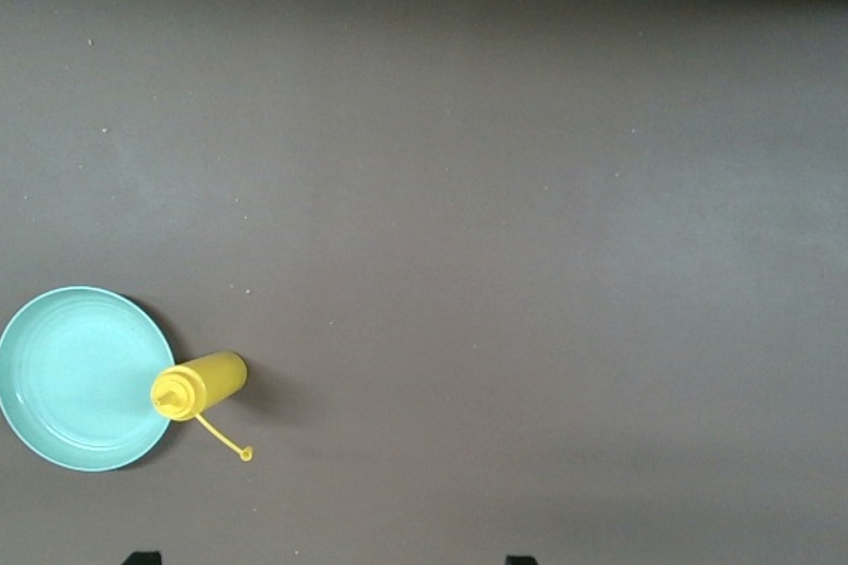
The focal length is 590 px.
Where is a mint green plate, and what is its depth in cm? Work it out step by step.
Pixel: (80, 354)
Endpoints: (75, 468), (89, 288)
Size in the image = √((89 − 75)² + (468 − 288)²) = 181 px
True size ≈ 19.5 cm
Distance = focal length × true size ÷ size in the image = 590 × 19.5 ÷ 181 = 63.6 cm
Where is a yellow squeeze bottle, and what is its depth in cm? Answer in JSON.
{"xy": [187, 387], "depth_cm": 48.1}
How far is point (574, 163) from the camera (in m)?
0.591
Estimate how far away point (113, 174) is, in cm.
61.3
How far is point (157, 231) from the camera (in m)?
0.617
